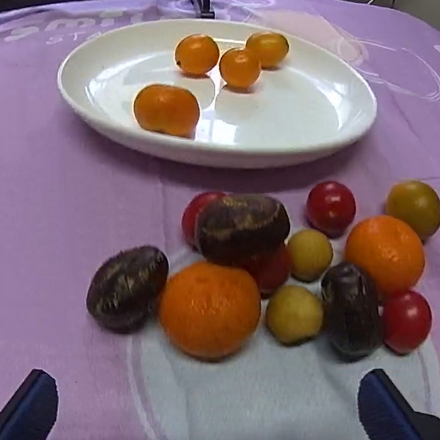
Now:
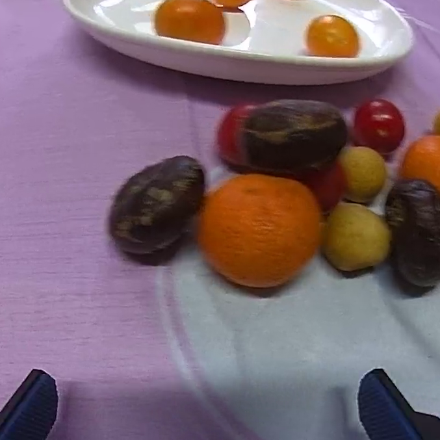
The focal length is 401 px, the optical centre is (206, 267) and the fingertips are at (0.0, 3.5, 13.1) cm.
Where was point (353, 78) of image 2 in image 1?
[315, 158]
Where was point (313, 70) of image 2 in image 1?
[273, 157]
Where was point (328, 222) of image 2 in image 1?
[271, 301]
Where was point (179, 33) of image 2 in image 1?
[155, 123]
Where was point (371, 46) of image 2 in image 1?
[334, 125]
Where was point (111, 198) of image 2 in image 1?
[91, 277]
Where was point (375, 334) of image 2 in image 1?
[308, 396]
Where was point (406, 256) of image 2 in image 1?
[335, 331]
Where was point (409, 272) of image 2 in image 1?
[340, 344]
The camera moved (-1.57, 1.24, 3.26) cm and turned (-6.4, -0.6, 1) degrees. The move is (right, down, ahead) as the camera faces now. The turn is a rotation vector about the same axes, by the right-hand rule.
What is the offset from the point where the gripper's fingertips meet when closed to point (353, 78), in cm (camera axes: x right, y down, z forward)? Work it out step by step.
Same point in image 1: (315, 158)
Lens distortion: too large to triangulate
Estimated depth ≈ 20.1 cm
Right of the camera ≈ 8.5 cm
Down from the camera ≈ -10.9 cm
From the fingertips = (right, down, depth) - fingertips = (8.5, -10.9, 20.1) - (0.0, 3.5, 13.1) = (8.5, -14.4, 7.0) cm
Between the fingers? no
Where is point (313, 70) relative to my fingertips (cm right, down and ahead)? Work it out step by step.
Same point in image 1: (273, 157)
Lens distortion: too large to triangulate
Estimated depth ≈ 18.0 cm
Right of the camera ≈ 5.4 cm
Down from the camera ≈ -10.0 cm
From the fingertips = (right, down, depth) - fingertips = (5.4, -10.0, 18.0) - (0.0, 3.5, 13.1) = (5.4, -13.5, 4.9) cm
Between the fingers? no
